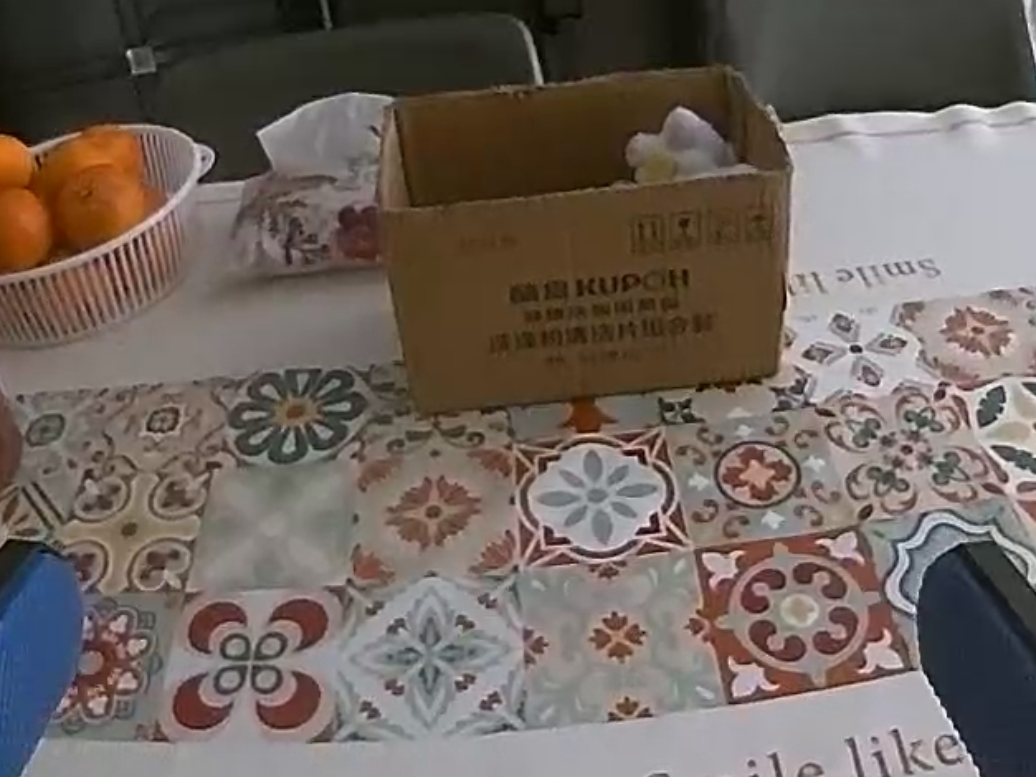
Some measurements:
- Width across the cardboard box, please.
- I'd say 226 mm.
